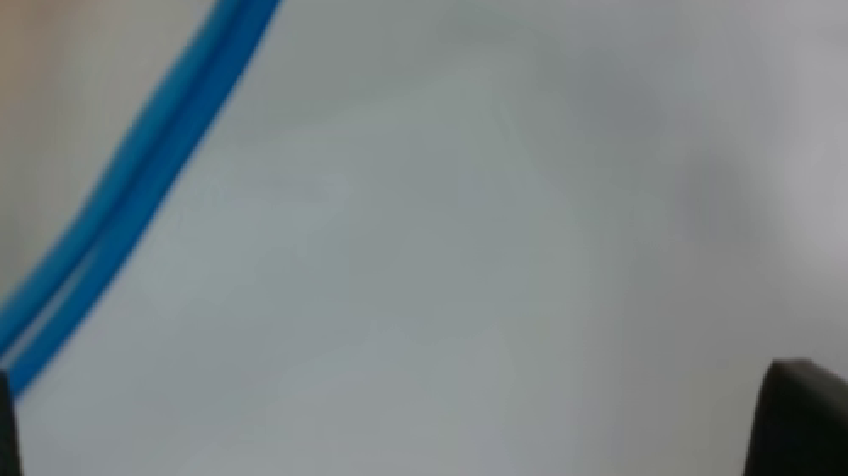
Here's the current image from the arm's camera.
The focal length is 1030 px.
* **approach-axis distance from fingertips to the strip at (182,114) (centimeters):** 17.9
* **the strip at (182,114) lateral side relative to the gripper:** left
